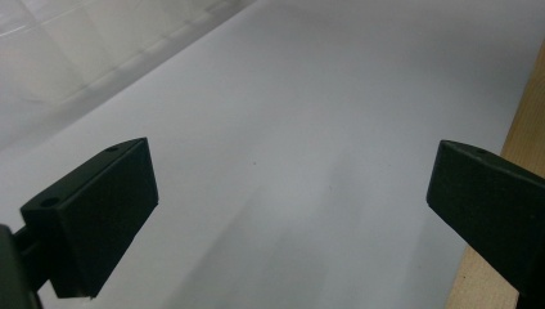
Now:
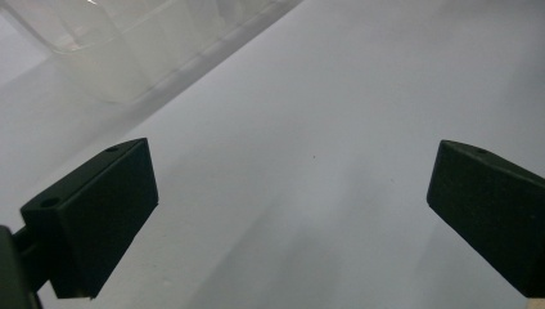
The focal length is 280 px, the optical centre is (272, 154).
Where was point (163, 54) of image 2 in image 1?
[98, 50]
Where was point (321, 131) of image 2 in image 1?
[265, 137]
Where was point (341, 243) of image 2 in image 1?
[277, 254]
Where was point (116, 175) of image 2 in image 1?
on the gripper
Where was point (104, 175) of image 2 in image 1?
on the gripper
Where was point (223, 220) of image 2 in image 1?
[154, 232]
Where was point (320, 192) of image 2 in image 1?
[260, 200]
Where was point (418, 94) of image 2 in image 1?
[362, 101]
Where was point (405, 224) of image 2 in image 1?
[342, 232]
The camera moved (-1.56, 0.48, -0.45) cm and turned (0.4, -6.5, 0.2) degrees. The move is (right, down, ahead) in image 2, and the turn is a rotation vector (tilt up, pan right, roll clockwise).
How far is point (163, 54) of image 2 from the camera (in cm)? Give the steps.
In image 1: (98, 50)
Lens distortion: small
Corrected for the turn = (98, 50) rotated by (-0.4, 6.5, -0.2) degrees = (139, 59)
Parallax in x = 139 − 163 = -24 px
Pixels from centre = 139 − 272 = -133 px
Depth = (focal length × move right − pixels from centre × move ahead) / parallax = (280 × (-1.56) − (-133) × (-0.45)) / (-24) = (-436.8 − 59.85) / (-24) = -496.65 / (-24) = 20.7 cm
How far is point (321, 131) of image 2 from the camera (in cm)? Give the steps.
In image 1: (265, 137)
Lens distortion: small
Corrected for the turn = (265, 137) rotated by (-0.4, 6.5, -0.2) degrees = (297, 139)
Parallax in x = 297 − 321 = -24 px
Pixels from centre = 297 − 272 = 25 px
Depth = (focal length × move right − pixels from centre × move ahead) / parallax = (280 × (-1.56) − 25 × (-0.45)) / (-24) = (-436.8 − (-11.25)) / (-24) = -425.55 / (-24) = 17.7 cm
